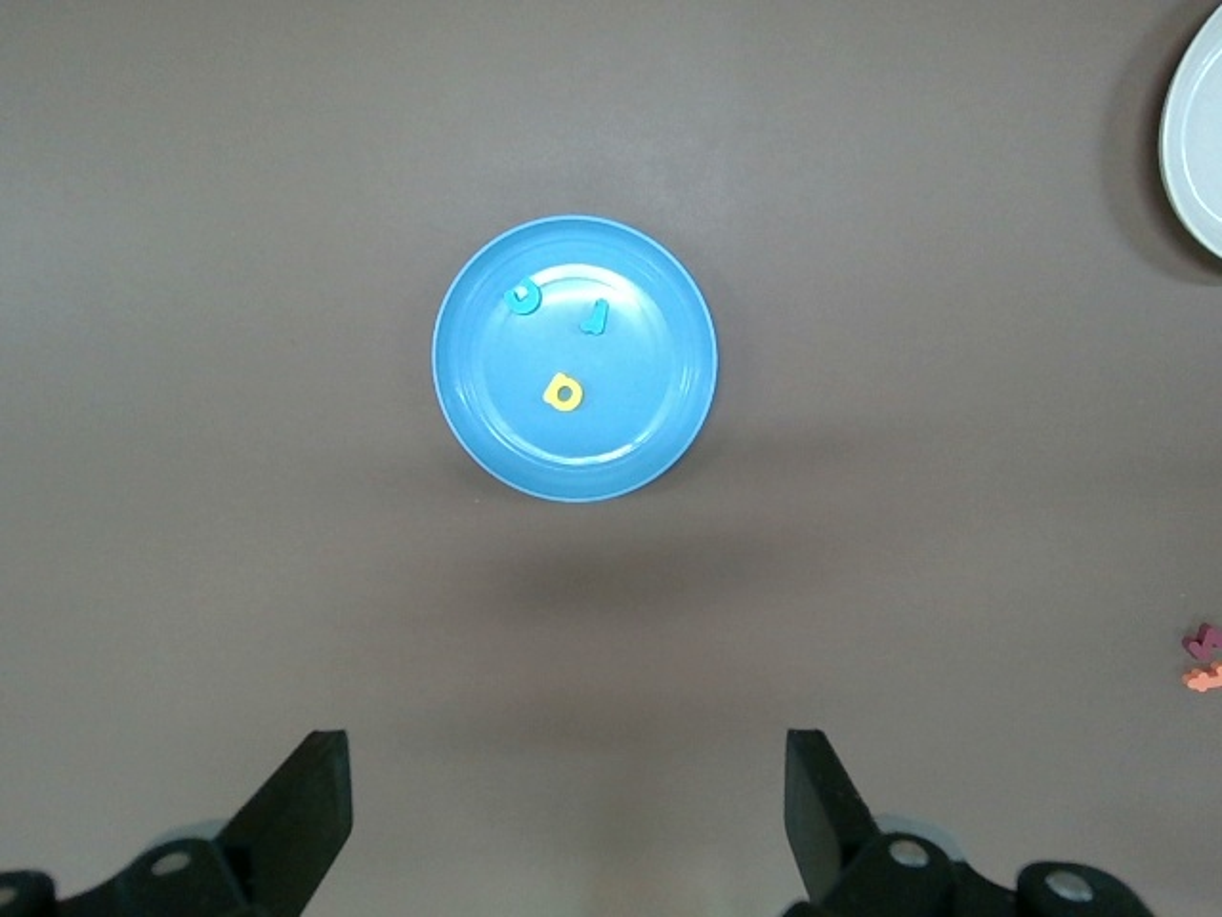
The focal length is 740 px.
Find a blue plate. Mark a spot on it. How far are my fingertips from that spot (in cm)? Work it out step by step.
Where the fingertips would meet: pixel (570, 746), depth ≈ 16.4 cm
Blue plate: pixel (575, 342), depth ≈ 52.9 cm
Ahead = object depth - fingertip depth = 52.9 - 16.4 = 36.5 cm
Right of the fingertips ≈ -1.9 cm
Down from the fingertips ≈ -15.1 cm
Distance = √(ahead² + right² + down²) = √(36.5² + (-1.9)² + (-15.1)²) = 39.5 cm
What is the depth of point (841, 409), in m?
0.541
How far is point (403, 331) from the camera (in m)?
0.534
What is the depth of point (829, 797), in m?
0.122
